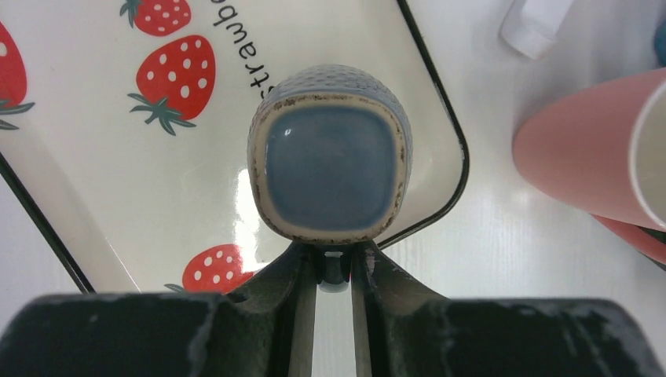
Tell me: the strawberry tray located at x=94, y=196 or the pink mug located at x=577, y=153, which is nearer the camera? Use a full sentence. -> Between the strawberry tray located at x=94, y=196 and the pink mug located at x=577, y=153, the one more in the foreground is the pink mug.
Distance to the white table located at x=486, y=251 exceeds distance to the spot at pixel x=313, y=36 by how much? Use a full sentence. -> Relative to the camera, the white table located at x=486, y=251 is deeper than the spot at pixel x=313, y=36 by 3.5 centimetres.
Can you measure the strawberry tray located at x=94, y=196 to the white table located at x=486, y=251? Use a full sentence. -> The distance separating the strawberry tray located at x=94, y=196 and the white table located at x=486, y=251 is roughly 27.6 centimetres.
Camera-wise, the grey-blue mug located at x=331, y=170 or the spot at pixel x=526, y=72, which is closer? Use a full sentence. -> From the camera's viewpoint, the closer of the grey-blue mug located at x=331, y=170 and the spot at pixel x=526, y=72 is the grey-blue mug located at x=331, y=170.
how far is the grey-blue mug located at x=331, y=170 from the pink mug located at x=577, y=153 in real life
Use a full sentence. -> Taking depth into account, the pink mug located at x=577, y=153 and the grey-blue mug located at x=331, y=170 are 15.7 centimetres apart.
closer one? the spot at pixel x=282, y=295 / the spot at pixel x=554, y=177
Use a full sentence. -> Between the spot at pixel x=282, y=295 and the spot at pixel x=554, y=177, the one more in the foreground is the spot at pixel x=282, y=295.
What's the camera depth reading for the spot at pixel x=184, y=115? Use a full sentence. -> The range from the camera to the spot at pixel x=184, y=115 is 21.8 centimetres.
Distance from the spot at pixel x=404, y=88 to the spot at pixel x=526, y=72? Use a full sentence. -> The spot at pixel x=404, y=88 lies at a distance from the spot at pixel x=526, y=72 of about 9.3 centimetres.
